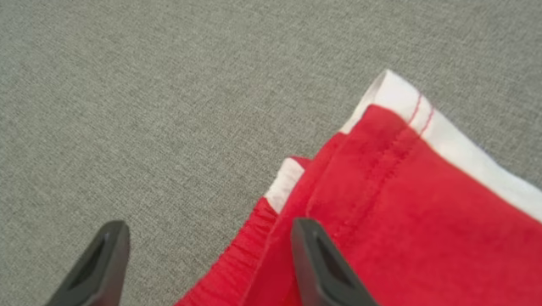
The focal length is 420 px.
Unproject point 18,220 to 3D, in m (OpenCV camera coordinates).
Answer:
(-0.117, 0.031, 0.177)

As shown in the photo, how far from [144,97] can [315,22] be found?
94 mm

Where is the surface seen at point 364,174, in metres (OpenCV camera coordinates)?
(0.037, 0.009, 0.177)

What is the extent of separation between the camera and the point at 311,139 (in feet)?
0.614

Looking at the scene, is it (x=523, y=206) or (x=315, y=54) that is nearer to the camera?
(x=523, y=206)

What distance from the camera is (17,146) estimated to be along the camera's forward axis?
19.9 centimetres

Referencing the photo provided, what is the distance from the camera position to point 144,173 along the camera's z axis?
184 millimetres

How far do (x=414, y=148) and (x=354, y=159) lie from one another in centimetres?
2.8

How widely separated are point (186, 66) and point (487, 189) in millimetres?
144

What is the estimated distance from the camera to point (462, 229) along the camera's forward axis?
0.550 ft

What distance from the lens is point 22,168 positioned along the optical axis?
0.628ft

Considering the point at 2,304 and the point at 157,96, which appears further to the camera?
the point at 157,96

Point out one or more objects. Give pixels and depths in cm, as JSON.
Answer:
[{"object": "garment", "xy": [459, 276], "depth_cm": 15.4}]

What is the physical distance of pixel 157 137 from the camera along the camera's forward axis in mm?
194

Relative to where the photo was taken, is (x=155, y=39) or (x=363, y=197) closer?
(x=363, y=197)

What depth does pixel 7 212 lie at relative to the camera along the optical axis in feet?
0.589

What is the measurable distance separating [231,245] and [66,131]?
0.107 meters

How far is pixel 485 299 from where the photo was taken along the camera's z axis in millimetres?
147
